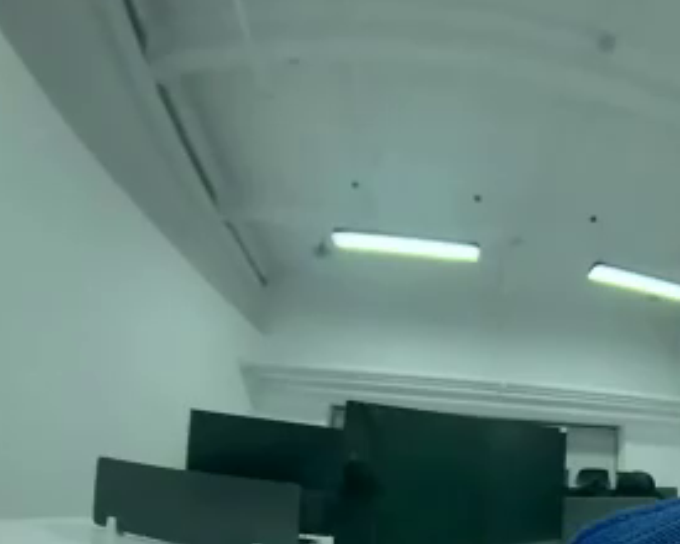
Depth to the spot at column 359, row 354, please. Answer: About 4118 mm
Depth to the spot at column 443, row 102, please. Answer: About 2694 mm
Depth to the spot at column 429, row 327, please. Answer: About 4061 mm
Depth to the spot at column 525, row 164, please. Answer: About 2836 mm
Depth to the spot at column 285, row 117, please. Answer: About 3193 mm
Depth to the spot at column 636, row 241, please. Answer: About 2909 mm
